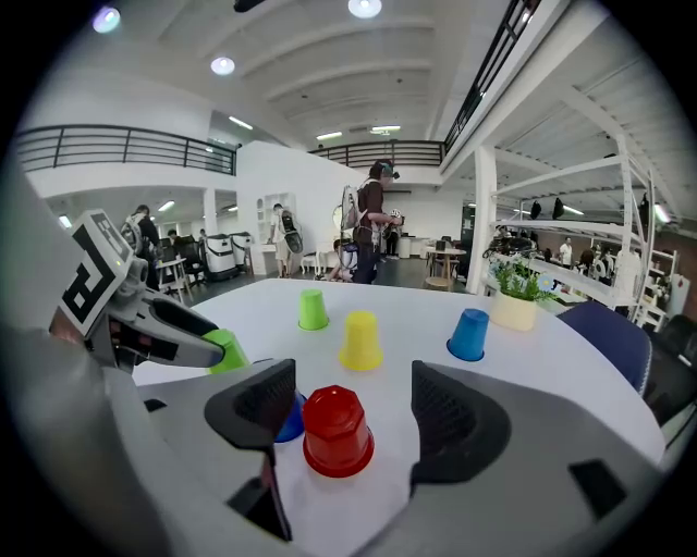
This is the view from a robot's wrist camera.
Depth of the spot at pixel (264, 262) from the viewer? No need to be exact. About 380 centimeters
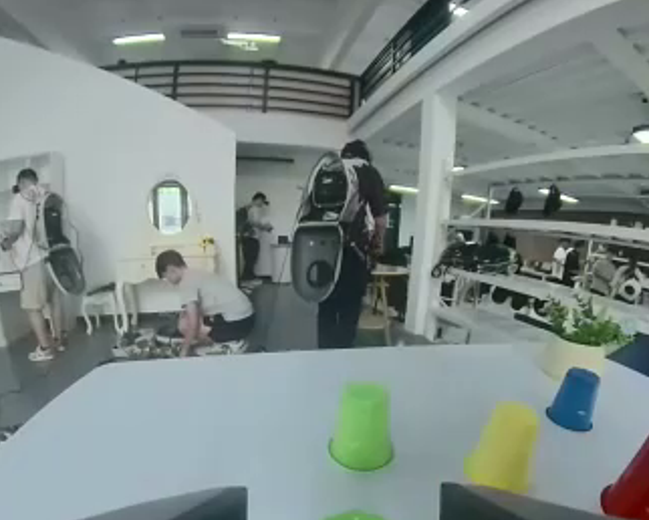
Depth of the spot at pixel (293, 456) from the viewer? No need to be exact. About 28 centimeters
